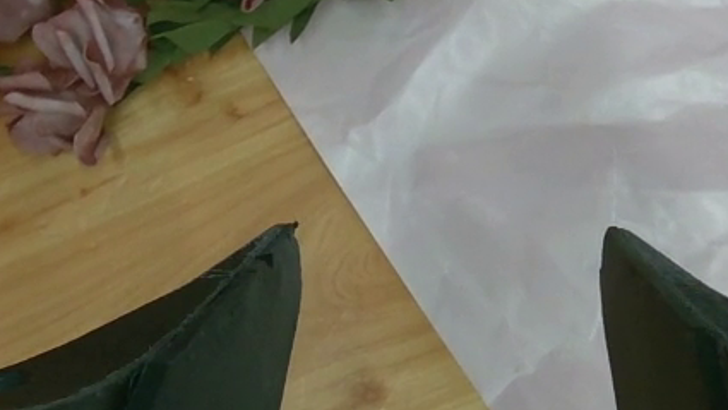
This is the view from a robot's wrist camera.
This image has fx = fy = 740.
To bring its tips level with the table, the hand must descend 18.8 centimeters.
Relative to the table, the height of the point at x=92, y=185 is 0.0 centimeters.
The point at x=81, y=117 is 3.5 centimeters above the table.
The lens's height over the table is 33.9 centimeters.
